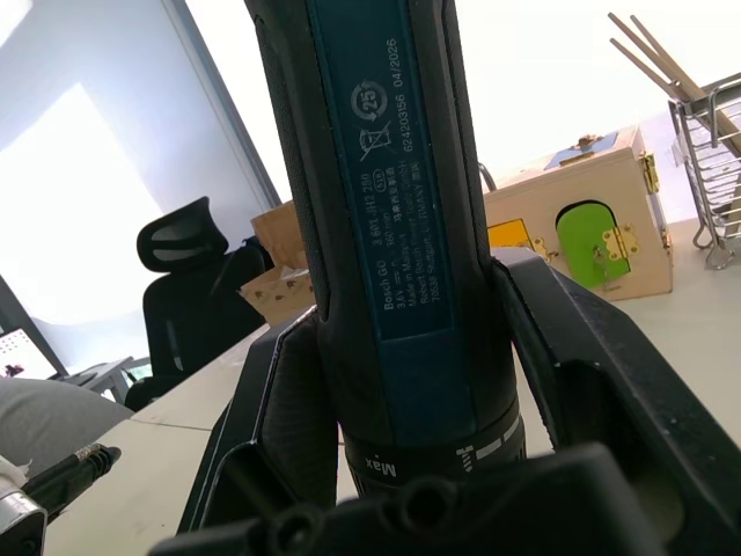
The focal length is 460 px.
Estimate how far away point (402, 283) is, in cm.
7.2
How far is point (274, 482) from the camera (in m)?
0.06
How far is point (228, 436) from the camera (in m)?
0.06
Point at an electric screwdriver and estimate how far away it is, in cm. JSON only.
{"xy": [366, 80], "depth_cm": 6.6}
